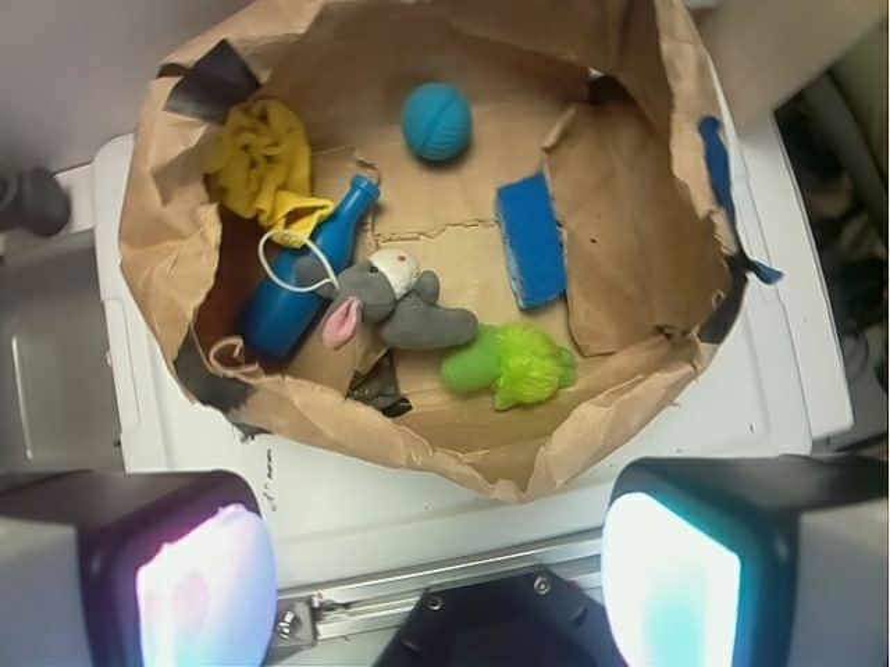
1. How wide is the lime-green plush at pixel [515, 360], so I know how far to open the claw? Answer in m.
Roughly 0.042 meters.
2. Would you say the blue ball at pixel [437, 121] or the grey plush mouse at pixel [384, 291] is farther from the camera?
The blue ball.
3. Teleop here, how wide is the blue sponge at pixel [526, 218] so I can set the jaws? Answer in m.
Roughly 0.029 meters.
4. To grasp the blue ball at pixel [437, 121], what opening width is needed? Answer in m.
Roughly 0.037 meters.
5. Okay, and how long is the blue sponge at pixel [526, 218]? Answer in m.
Roughly 0.068 meters.
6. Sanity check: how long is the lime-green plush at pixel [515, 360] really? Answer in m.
Roughly 0.072 meters.
